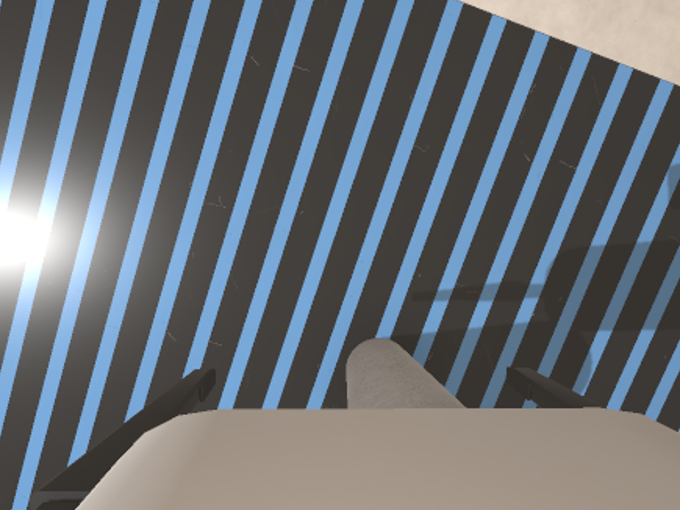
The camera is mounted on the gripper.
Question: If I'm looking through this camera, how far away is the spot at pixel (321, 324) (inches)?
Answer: 9.8

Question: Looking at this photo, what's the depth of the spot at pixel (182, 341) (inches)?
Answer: 9.5

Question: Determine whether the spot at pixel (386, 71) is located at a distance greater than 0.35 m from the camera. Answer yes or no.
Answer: No

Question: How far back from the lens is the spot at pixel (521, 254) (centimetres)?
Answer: 25.7

